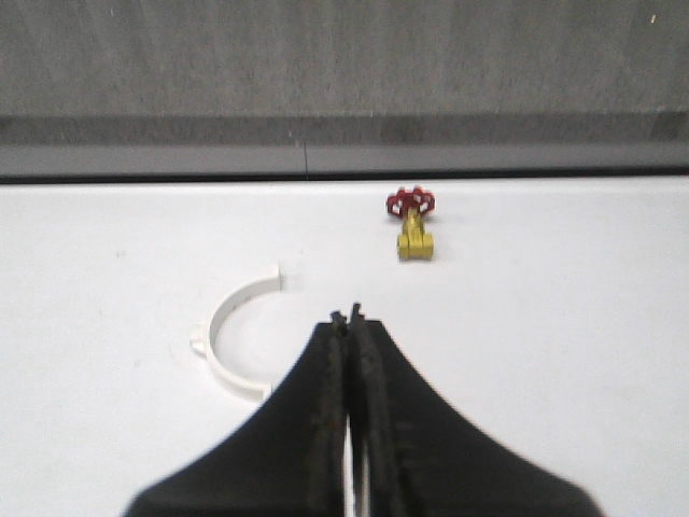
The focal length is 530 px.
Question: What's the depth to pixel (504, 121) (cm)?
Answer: 55.9 cm

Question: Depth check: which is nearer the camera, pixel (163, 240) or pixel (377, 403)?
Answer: pixel (377, 403)

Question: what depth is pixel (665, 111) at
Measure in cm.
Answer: 55.1 cm

